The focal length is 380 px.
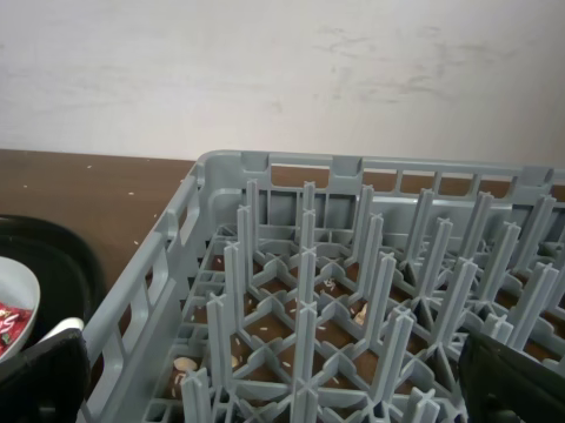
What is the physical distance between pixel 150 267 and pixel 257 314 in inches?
4.27

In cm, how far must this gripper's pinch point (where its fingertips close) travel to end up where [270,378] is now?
19.5

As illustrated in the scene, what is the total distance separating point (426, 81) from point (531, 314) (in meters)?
0.383

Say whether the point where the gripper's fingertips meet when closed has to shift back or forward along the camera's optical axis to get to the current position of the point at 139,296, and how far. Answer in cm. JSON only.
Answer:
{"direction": "forward", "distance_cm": 14.2}

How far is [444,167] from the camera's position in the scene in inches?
15.57

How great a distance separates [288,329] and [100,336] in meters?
0.165

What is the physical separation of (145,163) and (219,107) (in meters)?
0.155

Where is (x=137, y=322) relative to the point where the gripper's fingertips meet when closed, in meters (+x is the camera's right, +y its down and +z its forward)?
(-0.087, 0.035, 0.141)

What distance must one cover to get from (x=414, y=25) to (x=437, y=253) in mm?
353

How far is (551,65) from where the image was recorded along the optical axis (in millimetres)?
533

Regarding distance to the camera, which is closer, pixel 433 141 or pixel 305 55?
pixel 305 55

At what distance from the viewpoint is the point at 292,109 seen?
59.2cm

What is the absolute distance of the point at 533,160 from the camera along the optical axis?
1.970 feet

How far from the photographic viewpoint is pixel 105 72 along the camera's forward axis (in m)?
0.586

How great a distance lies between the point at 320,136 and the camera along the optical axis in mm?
610

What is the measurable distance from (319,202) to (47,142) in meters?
0.521

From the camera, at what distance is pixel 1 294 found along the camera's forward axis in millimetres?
334

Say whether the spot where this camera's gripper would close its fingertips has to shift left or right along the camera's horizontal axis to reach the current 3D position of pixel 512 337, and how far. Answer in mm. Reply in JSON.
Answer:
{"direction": "right", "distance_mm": 175}

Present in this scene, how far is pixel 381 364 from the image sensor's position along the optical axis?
0.237m

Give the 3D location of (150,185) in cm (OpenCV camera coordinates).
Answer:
(-19.6, -3.9, 55.7)

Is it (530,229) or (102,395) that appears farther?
(530,229)

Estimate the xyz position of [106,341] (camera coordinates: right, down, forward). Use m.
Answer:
(-0.090, 0.067, 0.191)

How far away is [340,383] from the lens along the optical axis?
0.888 ft

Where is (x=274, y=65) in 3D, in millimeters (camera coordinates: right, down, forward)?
(-12, -216, 562)

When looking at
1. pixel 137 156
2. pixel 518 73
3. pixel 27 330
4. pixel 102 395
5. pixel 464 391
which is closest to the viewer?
pixel 464 391

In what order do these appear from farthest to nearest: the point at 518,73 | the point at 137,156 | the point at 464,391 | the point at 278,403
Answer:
the point at 137,156, the point at 518,73, the point at 278,403, the point at 464,391
